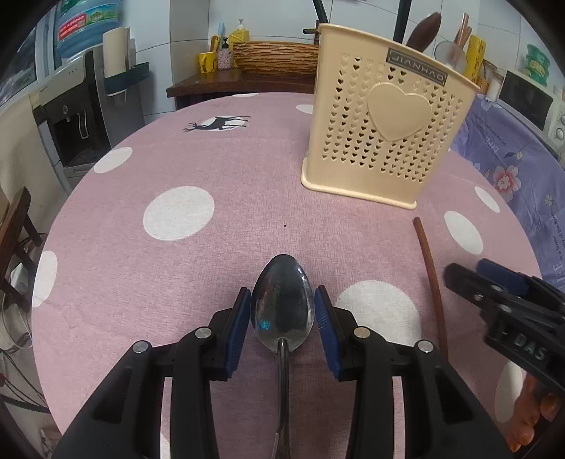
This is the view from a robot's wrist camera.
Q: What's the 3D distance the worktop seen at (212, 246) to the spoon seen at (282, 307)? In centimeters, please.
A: Estimated: 7.8 centimetres.
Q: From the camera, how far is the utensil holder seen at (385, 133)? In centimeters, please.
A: Close to 15.2 centimetres.
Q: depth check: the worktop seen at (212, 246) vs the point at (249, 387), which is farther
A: Probably the worktop seen at (212, 246).
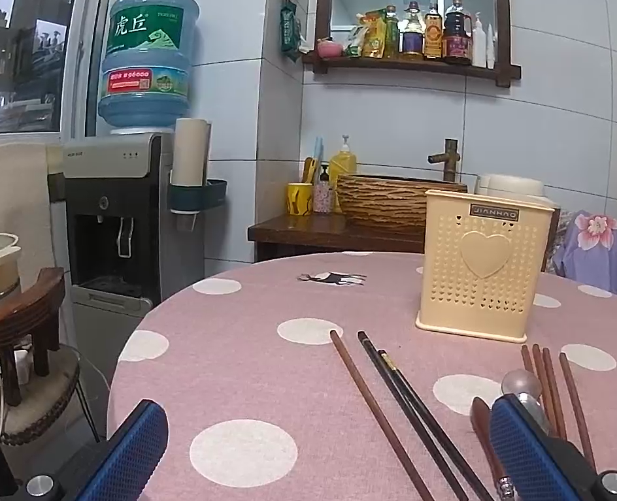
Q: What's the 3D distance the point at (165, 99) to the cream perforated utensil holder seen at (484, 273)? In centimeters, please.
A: Estimated: 90.3 centimetres.
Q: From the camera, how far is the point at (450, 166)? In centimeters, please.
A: Close to 128.0 centimetres.
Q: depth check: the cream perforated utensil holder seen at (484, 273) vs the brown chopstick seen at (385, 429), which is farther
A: Probably the cream perforated utensil holder.
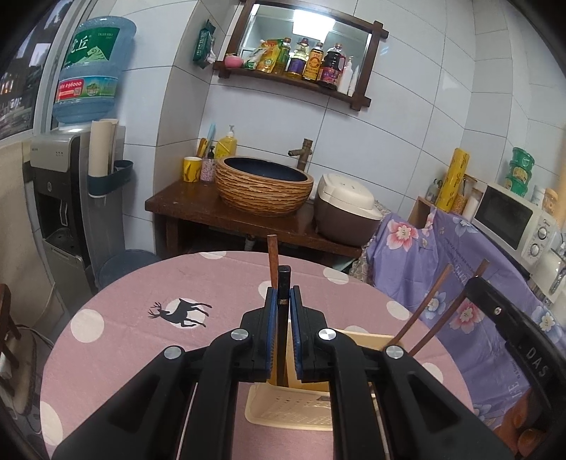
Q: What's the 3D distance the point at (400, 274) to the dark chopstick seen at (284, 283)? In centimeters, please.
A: Estimated: 74.1 centimetres.
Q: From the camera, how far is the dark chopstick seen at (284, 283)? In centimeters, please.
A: Close to 12.0 centimetres.
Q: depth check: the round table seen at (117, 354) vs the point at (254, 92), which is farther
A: Probably the point at (254, 92).
